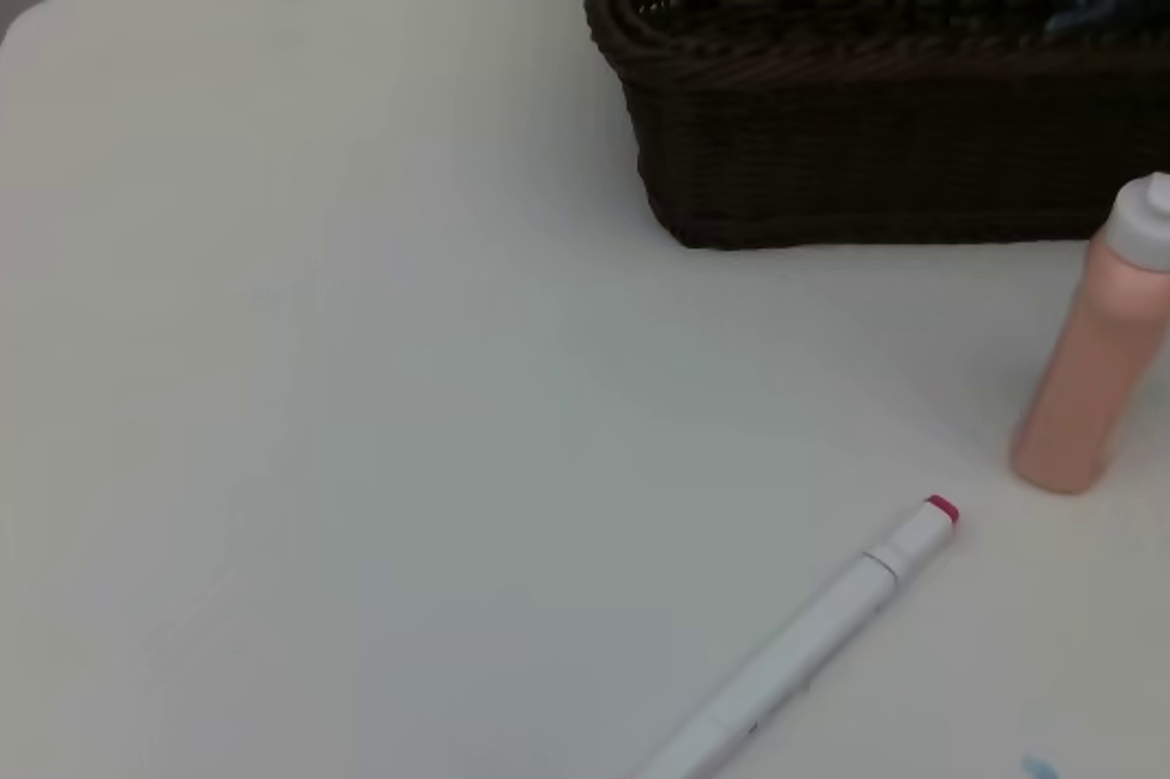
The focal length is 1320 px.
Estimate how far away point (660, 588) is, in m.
0.45
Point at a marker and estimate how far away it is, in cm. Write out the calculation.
Position in the image: (786, 664)
Edges: (769, 641), (807, 681)
Size in the image = sqrt((807 - 769)^2 + (681 - 641)^2) = 55 px
Physical size ≈ 1.7 cm
Distance from the camera = focal length * physical size / size in the image = 1320 * 1.7 / 55 = 40.8 cm
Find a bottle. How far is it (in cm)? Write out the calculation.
Position in the image: (1112, 348)
Edges: (1067, 310), (1155, 354)
Size in the image = sqrt((1155 - 1067)^2 + (354 - 310)^2) = 98 px
Physical size ≈ 3.0 cm
Distance from the camera = focal length * physical size / size in the image = 1320 * 3.0 / 98 = 40.4 cm
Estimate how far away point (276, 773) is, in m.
0.41
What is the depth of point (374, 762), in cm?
41.1
